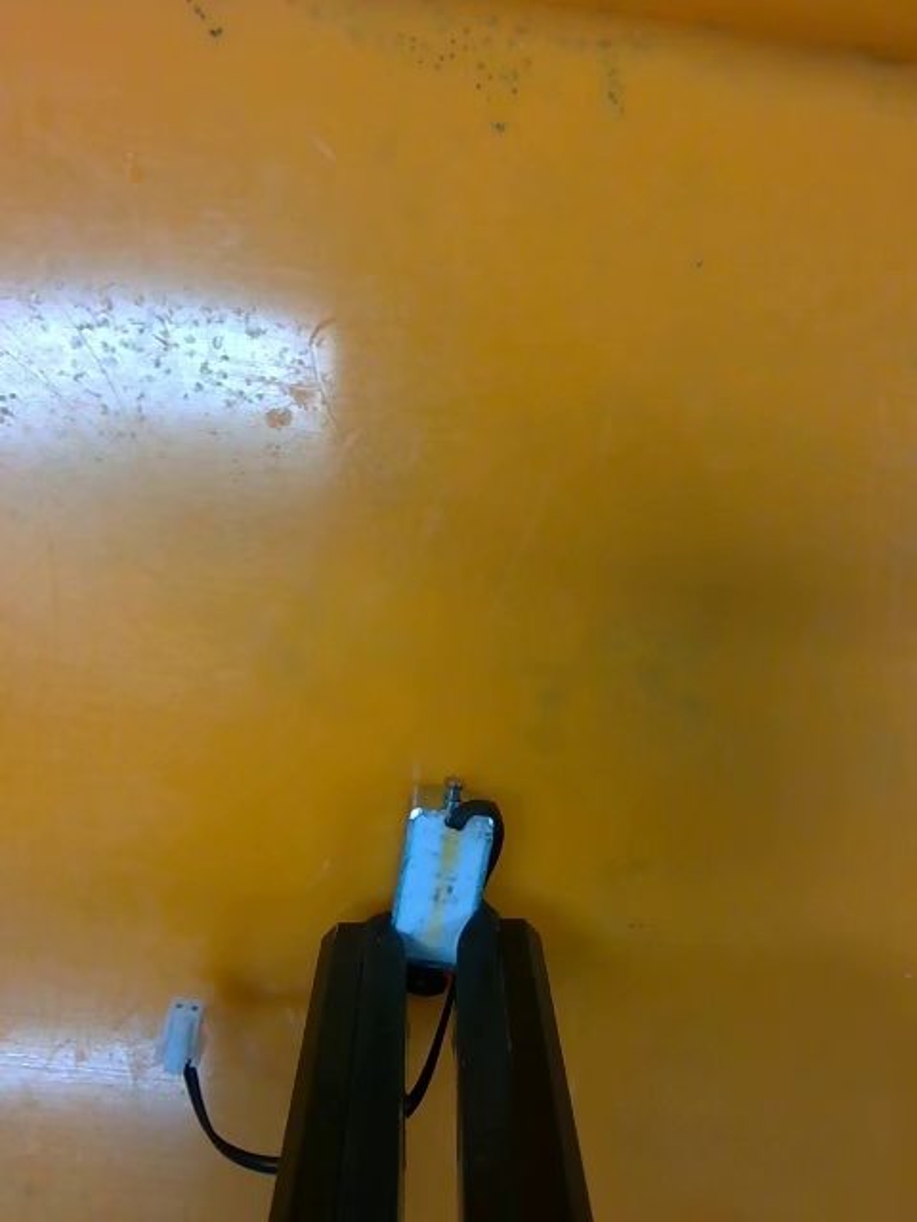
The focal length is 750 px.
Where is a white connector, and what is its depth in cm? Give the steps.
Position in the image: (182, 1037)
Edge pixels: (178, 1074), (186, 998)
Apparent size = sqrt((186 - 178)^2 + (1074 - 998)^2) = 76 px
Actual size: about 1.0 cm
Depth = focal length * actual size / apparent size = 750 * 1.0 / 76 = 9.9 cm
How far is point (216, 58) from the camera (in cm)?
9.5
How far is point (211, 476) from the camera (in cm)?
9.9
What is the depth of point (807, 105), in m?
0.097
